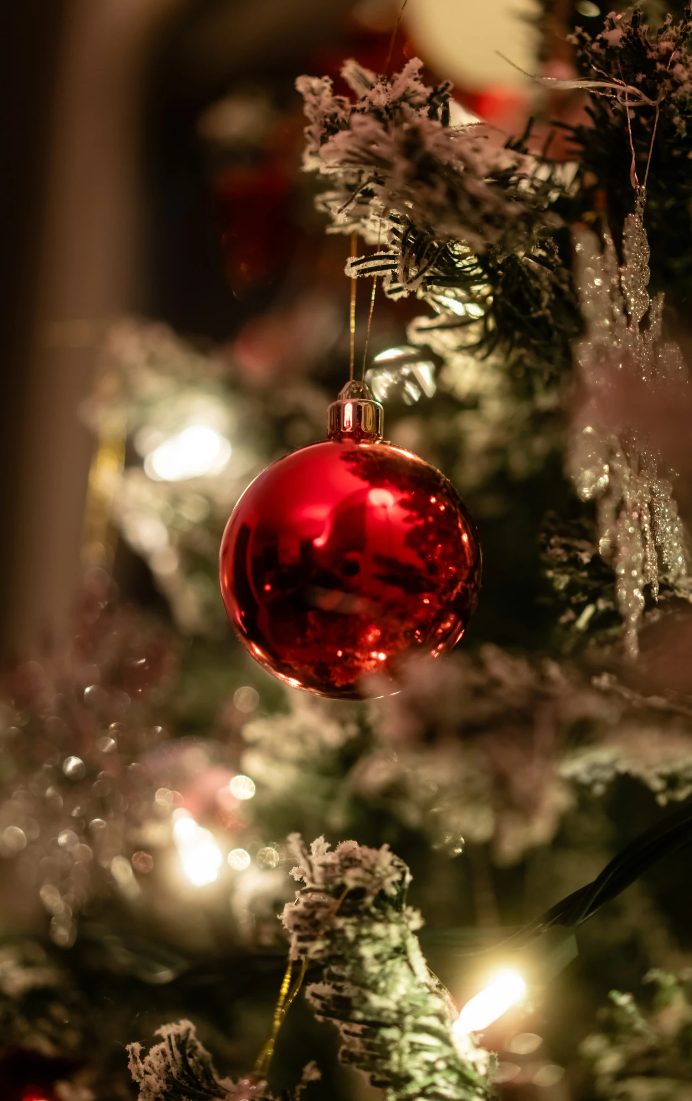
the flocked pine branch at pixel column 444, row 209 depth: 21.5 centimetres.
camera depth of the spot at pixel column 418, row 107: 22.6 centimetres.
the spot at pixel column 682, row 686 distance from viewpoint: 27.7 centimetres.
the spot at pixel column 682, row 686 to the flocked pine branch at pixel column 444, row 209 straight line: 14.1 centimetres.
